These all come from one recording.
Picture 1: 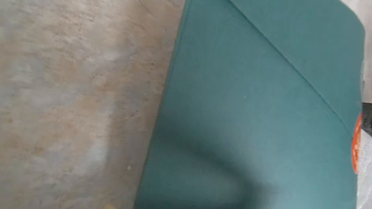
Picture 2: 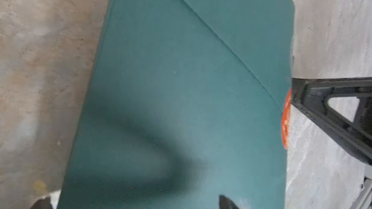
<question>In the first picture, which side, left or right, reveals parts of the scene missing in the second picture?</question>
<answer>Left</answer>
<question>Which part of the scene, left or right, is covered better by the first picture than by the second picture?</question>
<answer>Left</answer>
